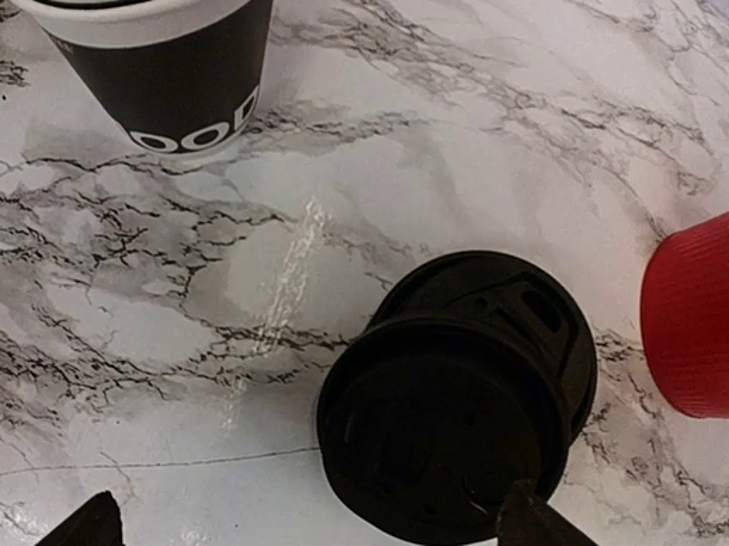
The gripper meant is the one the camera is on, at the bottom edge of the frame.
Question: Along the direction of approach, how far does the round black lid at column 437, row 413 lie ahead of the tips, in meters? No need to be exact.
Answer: 0.05

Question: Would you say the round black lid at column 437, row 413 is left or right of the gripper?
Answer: right

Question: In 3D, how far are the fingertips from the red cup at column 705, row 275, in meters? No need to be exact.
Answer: 0.20

